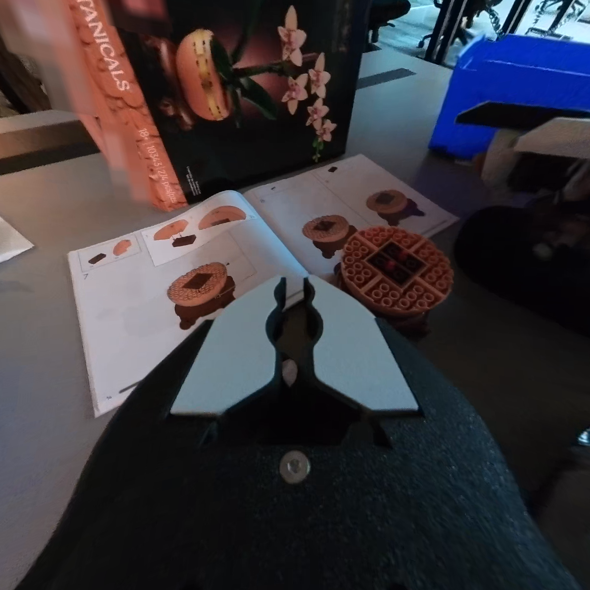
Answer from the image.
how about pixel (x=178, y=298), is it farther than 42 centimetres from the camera No.
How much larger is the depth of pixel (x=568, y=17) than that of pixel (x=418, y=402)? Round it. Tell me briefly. The extra depth of pixel (x=568, y=17) over pixel (x=418, y=402) is 308 centimetres.
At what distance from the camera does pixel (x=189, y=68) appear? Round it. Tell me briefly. The estimated depth of pixel (x=189, y=68) from the camera is 21 centimetres.
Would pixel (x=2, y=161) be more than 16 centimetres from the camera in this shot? Yes.
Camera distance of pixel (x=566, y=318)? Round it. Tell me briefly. The range from the camera to pixel (x=566, y=318) is 21 centimetres.
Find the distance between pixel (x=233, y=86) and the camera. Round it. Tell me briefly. Seen from the camera, pixel (x=233, y=86) lies at a depth of 23 centimetres.
